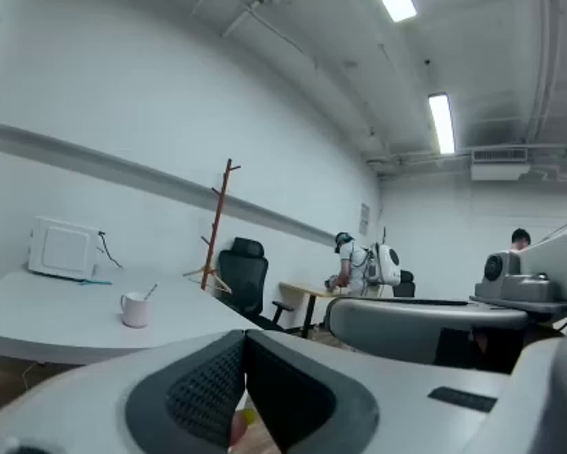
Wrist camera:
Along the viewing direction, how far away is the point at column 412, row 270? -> ~3.71 metres
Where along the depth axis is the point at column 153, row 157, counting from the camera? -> ~1.24 metres
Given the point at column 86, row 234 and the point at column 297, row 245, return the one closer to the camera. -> The point at column 86, row 234
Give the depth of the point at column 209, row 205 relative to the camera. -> ~1.73 metres
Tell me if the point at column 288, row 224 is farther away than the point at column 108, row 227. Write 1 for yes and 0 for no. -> 1
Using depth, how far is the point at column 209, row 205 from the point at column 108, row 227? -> ~0.85 metres
